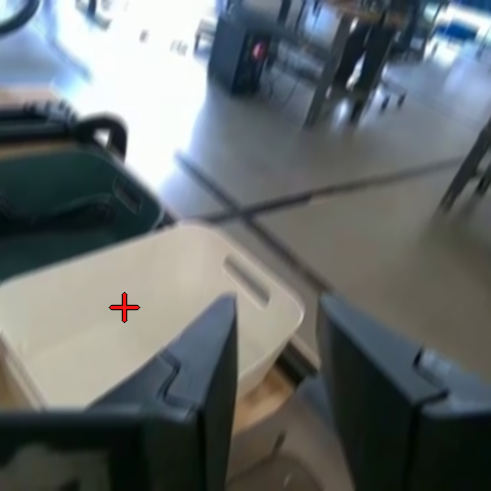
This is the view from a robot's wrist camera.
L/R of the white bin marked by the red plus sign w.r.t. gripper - Left
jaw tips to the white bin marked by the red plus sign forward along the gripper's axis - 24cm
